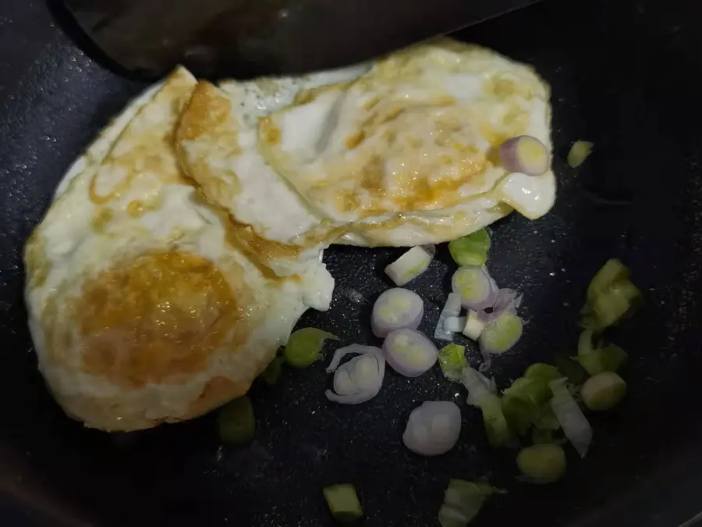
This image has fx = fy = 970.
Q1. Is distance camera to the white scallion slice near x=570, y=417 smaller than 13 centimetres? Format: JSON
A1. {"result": false}

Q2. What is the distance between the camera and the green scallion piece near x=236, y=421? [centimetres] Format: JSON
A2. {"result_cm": 30.7}

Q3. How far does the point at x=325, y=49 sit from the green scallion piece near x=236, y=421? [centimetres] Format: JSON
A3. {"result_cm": 12.6}

